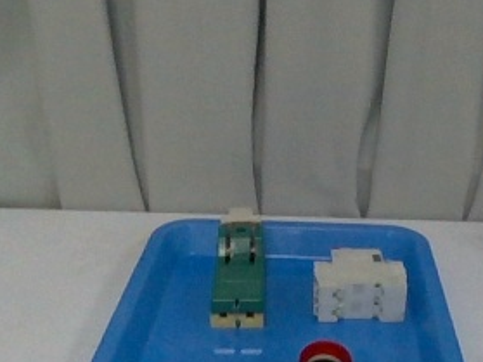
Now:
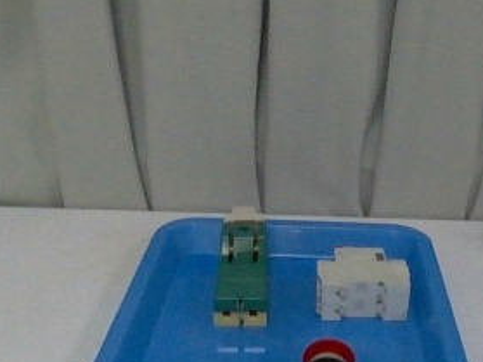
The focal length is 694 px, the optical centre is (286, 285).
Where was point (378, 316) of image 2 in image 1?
[375, 317]
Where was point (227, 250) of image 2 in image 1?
[224, 251]
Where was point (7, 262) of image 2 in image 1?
[4, 264]
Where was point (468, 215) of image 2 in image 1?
[465, 216]
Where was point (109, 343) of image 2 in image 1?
[106, 345]
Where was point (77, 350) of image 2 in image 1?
[73, 352]
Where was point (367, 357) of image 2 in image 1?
[364, 359]
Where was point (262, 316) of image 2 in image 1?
[258, 317]
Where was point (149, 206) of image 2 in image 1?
[146, 208]
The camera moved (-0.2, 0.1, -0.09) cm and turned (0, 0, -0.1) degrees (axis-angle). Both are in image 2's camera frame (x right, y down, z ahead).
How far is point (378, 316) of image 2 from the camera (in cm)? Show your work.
Match in image 1: (375, 317)
Lens distortion: small
Without the rotation = (375, 317) rotated by (0, 0, 0.1) degrees = (375, 317)
Disparity in x = 375 - 378 = -3 px, too small to triangulate
Estimated depth ≈ 59.2 cm
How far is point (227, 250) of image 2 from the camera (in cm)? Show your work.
Match in image 1: (224, 251)
Lens distortion: small
Without the rotation = (224, 251) rotated by (0, 0, 0.1) degrees = (224, 251)
Disparity in x = 224 - 227 = -3 px, too small to triangulate
Estimated depth ≈ 61.6 cm
